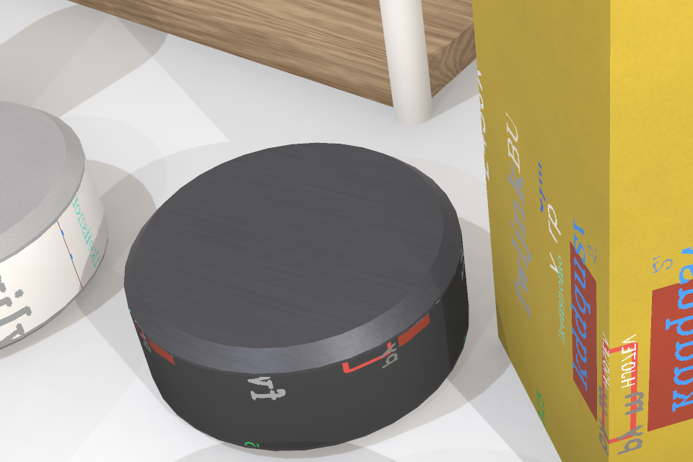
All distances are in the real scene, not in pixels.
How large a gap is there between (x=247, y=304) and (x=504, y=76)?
85 mm

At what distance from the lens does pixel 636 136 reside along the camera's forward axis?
0.20 metres

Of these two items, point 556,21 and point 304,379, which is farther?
point 304,379

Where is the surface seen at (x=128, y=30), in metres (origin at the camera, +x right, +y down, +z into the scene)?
(-0.082, -0.076, 0.466)

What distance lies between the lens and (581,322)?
23.8 cm

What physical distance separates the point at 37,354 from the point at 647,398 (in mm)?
174

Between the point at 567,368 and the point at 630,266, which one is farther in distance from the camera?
the point at 567,368

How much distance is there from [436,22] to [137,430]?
17.9cm

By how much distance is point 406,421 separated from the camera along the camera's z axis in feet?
0.99

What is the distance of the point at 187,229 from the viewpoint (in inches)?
12.33

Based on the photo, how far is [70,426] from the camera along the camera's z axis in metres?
0.32

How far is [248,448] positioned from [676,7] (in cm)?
16.4

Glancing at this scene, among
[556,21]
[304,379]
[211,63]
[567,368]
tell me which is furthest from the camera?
[211,63]

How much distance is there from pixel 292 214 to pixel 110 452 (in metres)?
0.07

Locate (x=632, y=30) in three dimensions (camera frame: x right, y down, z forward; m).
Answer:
(0.042, -0.030, 0.183)

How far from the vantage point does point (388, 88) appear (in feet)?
1.31

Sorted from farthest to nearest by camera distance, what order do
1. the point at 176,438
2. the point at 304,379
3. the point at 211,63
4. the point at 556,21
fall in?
1. the point at 211,63
2. the point at 176,438
3. the point at 304,379
4. the point at 556,21

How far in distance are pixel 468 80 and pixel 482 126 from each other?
139 millimetres

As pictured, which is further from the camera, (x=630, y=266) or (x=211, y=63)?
(x=211, y=63)

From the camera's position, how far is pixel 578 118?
20.7 centimetres

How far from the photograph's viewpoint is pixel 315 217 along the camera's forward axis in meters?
0.31

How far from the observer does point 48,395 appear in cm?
32.5

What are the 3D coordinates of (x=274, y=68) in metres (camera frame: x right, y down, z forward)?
(-0.025, -0.057, 0.431)
